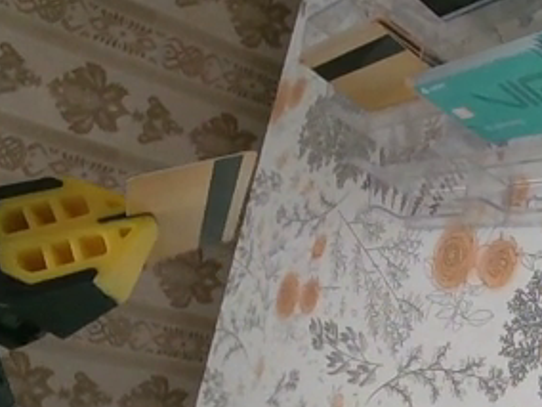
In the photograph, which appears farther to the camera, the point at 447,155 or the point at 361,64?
the point at 447,155

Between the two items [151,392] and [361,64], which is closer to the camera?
[361,64]

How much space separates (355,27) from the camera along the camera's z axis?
38.7cm

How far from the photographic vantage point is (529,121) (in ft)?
1.122

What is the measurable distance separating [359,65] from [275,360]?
0.913 feet

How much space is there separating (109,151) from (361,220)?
328 mm

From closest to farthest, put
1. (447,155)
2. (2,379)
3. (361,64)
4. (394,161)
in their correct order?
(2,379) < (361,64) < (447,155) < (394,161)

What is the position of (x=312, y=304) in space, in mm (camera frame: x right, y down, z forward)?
(31, 77, 570)

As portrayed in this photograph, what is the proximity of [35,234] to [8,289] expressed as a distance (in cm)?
2.5

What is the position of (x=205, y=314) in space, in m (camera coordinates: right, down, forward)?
(-0.069, 0.119, 0.809)

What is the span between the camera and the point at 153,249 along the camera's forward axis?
35.3cm

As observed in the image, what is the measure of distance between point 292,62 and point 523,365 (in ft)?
1.537

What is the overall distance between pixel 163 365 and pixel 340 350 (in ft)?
1.086

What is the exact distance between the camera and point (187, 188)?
0.347m

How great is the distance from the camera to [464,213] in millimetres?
426

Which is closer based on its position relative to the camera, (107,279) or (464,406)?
(107,279)

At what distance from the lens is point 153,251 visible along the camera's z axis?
35.4 cm

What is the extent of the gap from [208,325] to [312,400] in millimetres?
298

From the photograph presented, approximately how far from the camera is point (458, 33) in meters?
0.351

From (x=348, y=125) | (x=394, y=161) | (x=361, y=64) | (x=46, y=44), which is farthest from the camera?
(x=46, y=44)

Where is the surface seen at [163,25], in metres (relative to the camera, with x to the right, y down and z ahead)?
(-0.102, -0.172, 0.793)

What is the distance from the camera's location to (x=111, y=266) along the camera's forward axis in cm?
32.1

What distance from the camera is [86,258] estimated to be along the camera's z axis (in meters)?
0.320
